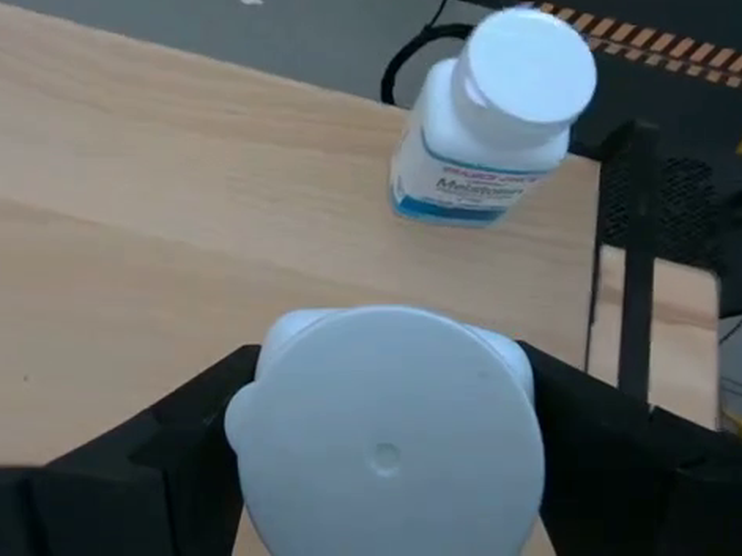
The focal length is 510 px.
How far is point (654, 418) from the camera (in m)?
0.070
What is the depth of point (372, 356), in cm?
7.0
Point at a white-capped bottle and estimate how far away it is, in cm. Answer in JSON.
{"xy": [506, 93], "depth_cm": 14.4}
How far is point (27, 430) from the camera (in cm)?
18.2
